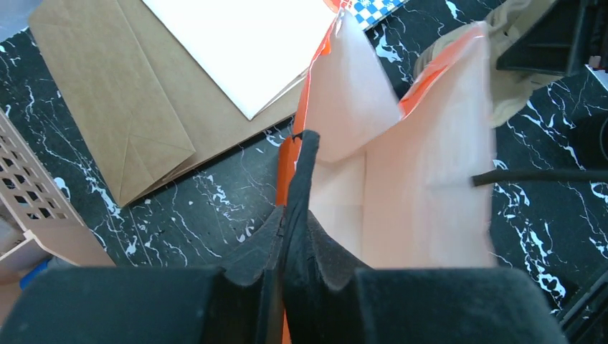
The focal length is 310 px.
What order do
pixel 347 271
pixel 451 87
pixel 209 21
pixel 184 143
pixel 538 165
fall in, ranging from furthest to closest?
pixel 538 165 → pixel 209 21 → pixel 184 143 → pixel 451 87 → pixel 347 271

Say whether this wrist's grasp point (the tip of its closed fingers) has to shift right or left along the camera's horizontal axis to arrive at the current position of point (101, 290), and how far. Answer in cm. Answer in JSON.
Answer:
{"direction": "left", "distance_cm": 1.8}

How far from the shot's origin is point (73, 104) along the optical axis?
34.5 cm

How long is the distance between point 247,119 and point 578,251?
1.562 ft

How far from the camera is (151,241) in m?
0.354

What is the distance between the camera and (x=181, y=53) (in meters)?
0.351

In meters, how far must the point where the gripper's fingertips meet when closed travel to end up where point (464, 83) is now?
0.109

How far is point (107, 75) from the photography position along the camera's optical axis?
0.331m

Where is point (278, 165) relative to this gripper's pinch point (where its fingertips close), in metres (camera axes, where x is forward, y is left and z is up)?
(0.231, 0.022, 0.029)

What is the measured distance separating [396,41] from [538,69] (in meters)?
0.185

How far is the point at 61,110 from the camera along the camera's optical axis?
1.181 ft

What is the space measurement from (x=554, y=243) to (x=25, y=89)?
697 millimetres

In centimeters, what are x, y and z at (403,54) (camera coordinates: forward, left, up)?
(42.3, -14.4, 16.5)

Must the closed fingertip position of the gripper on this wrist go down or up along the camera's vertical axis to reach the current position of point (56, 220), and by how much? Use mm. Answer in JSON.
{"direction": "down", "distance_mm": 28}

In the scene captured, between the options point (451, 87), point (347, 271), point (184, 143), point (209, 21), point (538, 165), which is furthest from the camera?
point (538, 165)

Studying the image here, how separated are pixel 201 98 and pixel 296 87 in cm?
10.8

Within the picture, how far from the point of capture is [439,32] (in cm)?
43.4

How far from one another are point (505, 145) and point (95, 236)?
53.3cm

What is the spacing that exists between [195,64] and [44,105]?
187 millimetres

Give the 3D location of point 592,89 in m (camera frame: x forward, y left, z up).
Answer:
(0.452, -0.435, 0.127)

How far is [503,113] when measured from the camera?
0.331 metres

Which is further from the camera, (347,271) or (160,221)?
(160,221)

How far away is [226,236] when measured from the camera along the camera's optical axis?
365 millimetres

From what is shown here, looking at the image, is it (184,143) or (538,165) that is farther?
(538,165)

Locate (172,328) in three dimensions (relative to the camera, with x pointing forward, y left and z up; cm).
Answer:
(2.9, 1.2, -1.5)

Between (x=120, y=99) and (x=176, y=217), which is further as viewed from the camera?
(x=176, y=217)

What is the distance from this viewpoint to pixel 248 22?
347mm
